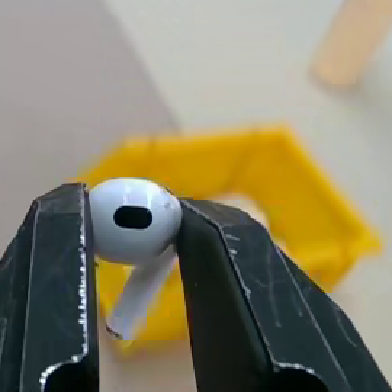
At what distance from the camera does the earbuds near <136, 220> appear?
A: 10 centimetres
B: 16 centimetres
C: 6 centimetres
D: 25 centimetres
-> A
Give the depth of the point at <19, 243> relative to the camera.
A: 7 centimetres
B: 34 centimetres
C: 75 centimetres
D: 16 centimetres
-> A
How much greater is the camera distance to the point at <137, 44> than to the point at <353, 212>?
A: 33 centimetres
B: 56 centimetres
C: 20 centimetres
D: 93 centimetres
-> C
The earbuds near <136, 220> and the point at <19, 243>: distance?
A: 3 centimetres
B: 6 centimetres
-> A
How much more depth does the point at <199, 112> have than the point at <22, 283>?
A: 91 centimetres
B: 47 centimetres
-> B
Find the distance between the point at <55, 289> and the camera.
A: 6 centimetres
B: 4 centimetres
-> A
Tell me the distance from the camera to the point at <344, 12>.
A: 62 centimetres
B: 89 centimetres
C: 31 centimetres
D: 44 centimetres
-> A
